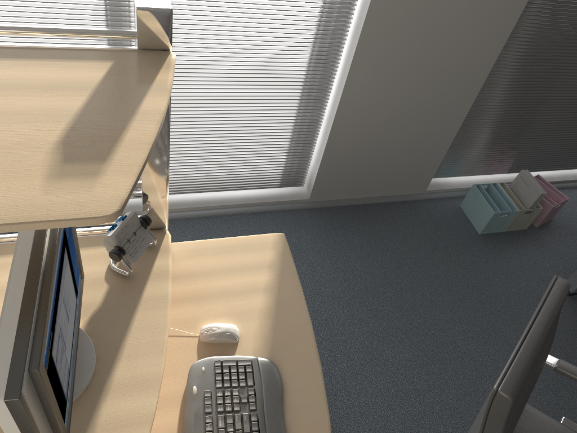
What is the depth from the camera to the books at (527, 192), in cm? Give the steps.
Opposite edges: (516, 176), (538, 203)
Physical span across the view ≈ 22.0 cm
Apparent span = √((538 - 516)² + (203 - 176)²) = 35 px
Focal length ≈ 500 px
Depth = focal length · physical span / apparent span = 500 · 22.0 / 35 = 314.3 cm
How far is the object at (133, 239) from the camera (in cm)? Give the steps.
Opposite edges: (150, 217), (110, 264)
Physical span across the view ≈ 16.7 cm
Apparent span = √((150 - 110)² + (264 - 217)²) = 62 px
Depth = focal length · physical span / apparent span = 500 · 16.7 / 62 = 134.7 cm
